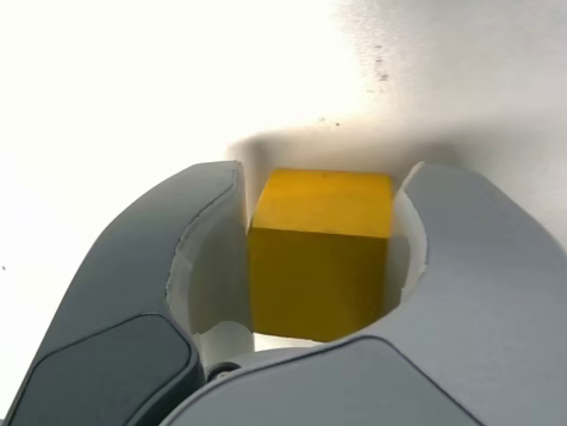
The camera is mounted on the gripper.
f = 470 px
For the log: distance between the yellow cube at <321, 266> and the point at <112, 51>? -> 0.098 m
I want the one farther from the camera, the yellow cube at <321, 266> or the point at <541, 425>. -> the yellow cube at <321, 266>
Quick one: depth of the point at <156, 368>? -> 0.066 m
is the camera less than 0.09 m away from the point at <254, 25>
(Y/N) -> N
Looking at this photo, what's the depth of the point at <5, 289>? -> 0.219 m
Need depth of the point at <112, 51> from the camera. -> 0.149 m
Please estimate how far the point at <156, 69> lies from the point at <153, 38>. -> 0.010 m
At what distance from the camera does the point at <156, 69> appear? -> 0.150 m
